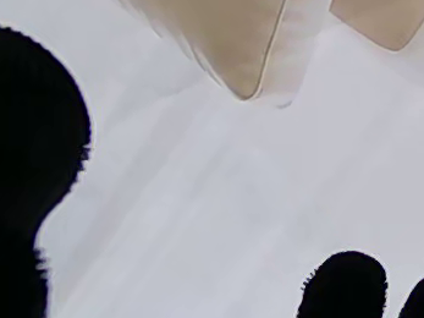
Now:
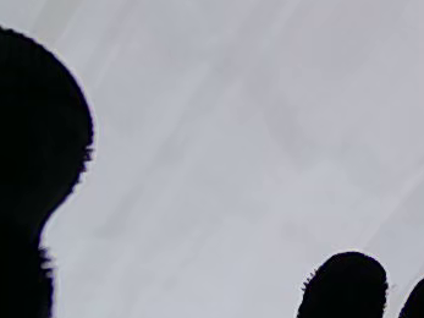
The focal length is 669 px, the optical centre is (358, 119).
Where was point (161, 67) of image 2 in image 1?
[239, 220]
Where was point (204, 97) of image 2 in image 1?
[280, 250]
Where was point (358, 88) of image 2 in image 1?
out of view
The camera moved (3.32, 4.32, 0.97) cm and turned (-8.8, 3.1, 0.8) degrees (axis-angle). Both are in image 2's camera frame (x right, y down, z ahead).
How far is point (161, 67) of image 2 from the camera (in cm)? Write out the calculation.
In image 1: (239, 220)
Lens distortion: small
Corrected for the turn = (239, 220) rotated by (8.8, -3.1, -0.8) degrees = (203, 119)
Disparity in y = 119 - 67 = 52 px
Pixels from centre = 119 - 119 = 0 px
Depth = (focal length * move down - pixels from centre * move ahead) / disparity = (669 * 4.32 - 0 * 0.97) / 52 = (2890.08 - 0) / 52 = 2890.08 / 52 = 55.6 cm
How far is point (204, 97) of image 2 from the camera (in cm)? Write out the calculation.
In image 1: (280, 250)
Lens distortion: small
Corrected for the turn = (280, 250) rotated by (8.8, -3.1, -0.8) degrees = (246, 148)
Disparity in y = 148 - 97 = 51 px
Pixels from centre = 148 - 119 = 29 px
Depth = (focal length * move down - pixels from centre * move ahead) / disparity = (669 * 4.32 - 29 * 0.97) / 51 = (2890.08 - 28.13) / 51 = 2861.95 / 51 = 56.1 cm
